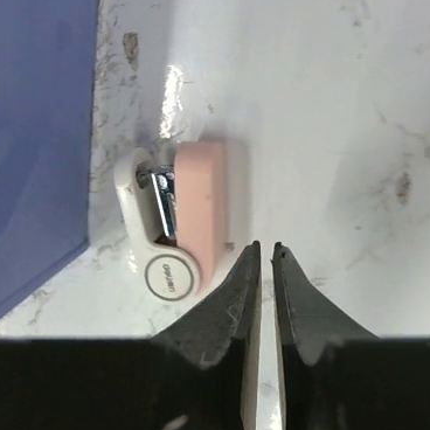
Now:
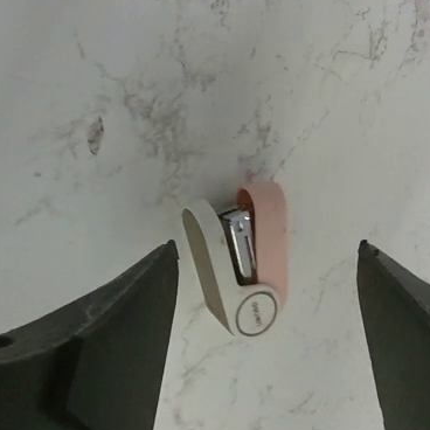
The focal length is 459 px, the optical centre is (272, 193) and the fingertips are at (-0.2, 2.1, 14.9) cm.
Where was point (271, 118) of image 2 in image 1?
out of view
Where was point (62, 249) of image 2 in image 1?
[385, 288]
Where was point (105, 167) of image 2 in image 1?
[415, 216]
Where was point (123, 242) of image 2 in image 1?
out of view
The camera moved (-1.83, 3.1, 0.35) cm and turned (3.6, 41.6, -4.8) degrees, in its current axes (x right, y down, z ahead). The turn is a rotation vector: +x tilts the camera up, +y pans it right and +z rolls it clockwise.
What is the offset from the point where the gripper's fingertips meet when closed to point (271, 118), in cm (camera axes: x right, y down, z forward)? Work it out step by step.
In image 1: out of view, so can't triangulate
Depth by eye ≈ 21.2 cm
Right of the camera = (x - centre x) * depth / focal length = (271 - 272) * 21.2 / 459 = 0.0 cm
Down from the camera = (y - centre y) * depth / focal length = (118 - 193) * 21.2 / 459 = -3.5 cm
Offset = (right, down, depth) - fingertips = (0.0, -3.5, 21.2) - (-0.2, 2.1, 14.9) = (0.2, -5.6, 6.3) cm
Between the fingers? no
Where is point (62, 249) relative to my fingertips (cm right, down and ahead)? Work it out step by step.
In image 1: (385, 288)
Lens distortion: small
Corrected for the turn = (385, 288) rotated by (-3.6, -41.6, 4.8) degrees = (18, 326)
Disparity in y = 326 - 249 = 77 px
Pixels from centre = 326 - 193 = 133 px
Depth = (focal length * move down - pixels from centre * move ahead) / disparity = (459 * 3.1 - 133 * 0.35) / 77 = (1422.9 - 46.55) / 77 = 1376.35 / 77 = 17.9 cm
Right of the camera = (x - centre x) * depth / focal length = (62 - 272) * 17.9 / 459 = -8.2 cm
Down from the camera = (y - centre y) * depth / focal length = (249 - 193) * 17.9 / 459 = 2.2 cm
Offset = (right, down, depth) - fingertips = (-8.2, 2.2, 17.9) - (-0.2, 2.1, 14.9) = (-8.0, 0.1, 3.0) cm
Between the fingers? no
